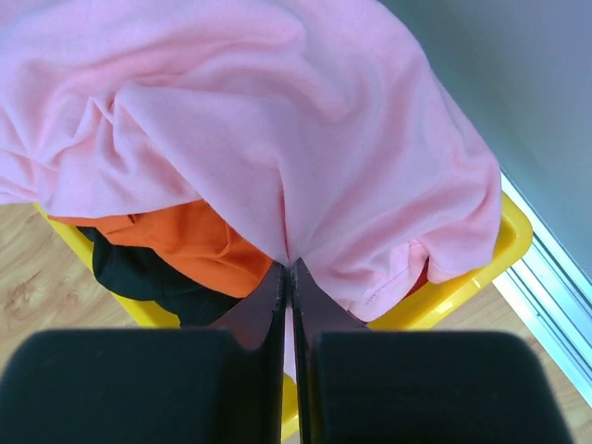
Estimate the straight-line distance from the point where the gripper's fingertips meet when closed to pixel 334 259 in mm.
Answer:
30

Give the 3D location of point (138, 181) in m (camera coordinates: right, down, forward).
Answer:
(-0.074, -0.019, 0.171)

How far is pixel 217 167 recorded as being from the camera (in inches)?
6.14

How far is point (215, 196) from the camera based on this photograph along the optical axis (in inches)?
6.11

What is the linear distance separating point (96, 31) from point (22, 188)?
0.355 ft

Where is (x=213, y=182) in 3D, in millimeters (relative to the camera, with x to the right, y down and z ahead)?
(-34, -16, 155)

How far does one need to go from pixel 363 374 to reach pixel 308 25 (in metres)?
0.172

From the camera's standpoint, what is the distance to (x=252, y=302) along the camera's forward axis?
0.322 ft

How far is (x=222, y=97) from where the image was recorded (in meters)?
0.161

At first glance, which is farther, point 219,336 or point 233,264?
point 233,264

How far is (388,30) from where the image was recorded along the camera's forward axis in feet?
0.574

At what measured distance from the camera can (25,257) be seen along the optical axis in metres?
0.343

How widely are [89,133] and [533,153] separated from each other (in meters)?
0.267

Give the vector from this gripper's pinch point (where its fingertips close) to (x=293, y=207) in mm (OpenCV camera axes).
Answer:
(2, -26, 5)

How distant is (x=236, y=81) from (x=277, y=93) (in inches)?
0.81

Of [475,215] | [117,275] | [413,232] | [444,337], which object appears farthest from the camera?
[117,275]

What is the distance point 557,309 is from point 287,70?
0.923 feet

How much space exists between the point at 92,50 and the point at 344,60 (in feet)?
0.395

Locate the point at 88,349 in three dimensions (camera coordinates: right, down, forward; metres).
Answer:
(-0.019, 0.012, 0.033)

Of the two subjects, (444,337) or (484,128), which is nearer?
(444,337)

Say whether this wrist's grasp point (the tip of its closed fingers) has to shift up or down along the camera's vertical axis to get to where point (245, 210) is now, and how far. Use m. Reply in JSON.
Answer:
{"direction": "up", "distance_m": 0.025}

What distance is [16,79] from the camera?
0.171 metres

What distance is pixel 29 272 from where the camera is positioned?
0.344m

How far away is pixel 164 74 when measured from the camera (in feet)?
0.578

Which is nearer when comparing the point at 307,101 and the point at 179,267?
the point at 307,101

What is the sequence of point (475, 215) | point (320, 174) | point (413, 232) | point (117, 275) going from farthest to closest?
1. point (117, 275)
2. point (475, 215)
3. point (413, 232)
4. point (320, 174)

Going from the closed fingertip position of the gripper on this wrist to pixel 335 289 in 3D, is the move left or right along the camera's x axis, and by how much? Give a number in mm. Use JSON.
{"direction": "right", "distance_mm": 22}
